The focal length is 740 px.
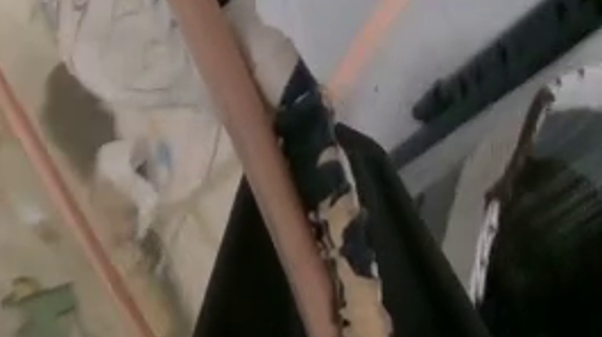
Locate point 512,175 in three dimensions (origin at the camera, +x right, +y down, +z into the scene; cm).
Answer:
(20.5, 0.6, 73.0)

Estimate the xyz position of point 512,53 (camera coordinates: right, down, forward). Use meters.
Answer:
(0.161, -0.089, 0.575)

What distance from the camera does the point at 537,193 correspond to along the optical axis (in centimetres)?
118.3

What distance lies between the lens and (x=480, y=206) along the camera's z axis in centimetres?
77.4

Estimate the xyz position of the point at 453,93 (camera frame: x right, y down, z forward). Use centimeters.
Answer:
(13.8, -6.8, 68.1)

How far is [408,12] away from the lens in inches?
51.00

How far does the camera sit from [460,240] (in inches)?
31.59

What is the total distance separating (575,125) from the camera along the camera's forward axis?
1028mm

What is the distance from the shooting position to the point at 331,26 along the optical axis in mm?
1259

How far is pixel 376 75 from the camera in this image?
126.1 cm

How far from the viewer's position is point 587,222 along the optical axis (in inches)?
45.22

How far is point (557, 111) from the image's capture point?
97.6cm
